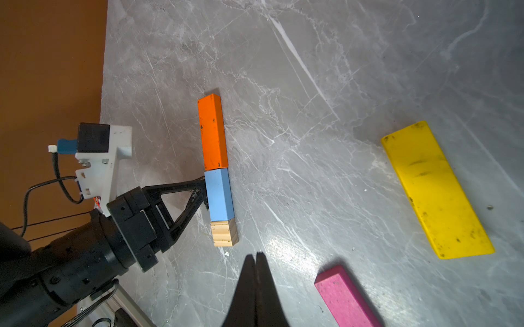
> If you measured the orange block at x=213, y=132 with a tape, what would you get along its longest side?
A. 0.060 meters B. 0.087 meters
B
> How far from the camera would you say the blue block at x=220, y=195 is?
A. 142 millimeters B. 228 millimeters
B
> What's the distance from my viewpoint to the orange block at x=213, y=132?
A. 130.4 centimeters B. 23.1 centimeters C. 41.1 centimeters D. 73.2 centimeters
B
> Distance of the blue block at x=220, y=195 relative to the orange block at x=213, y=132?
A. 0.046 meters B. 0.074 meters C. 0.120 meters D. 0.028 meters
B
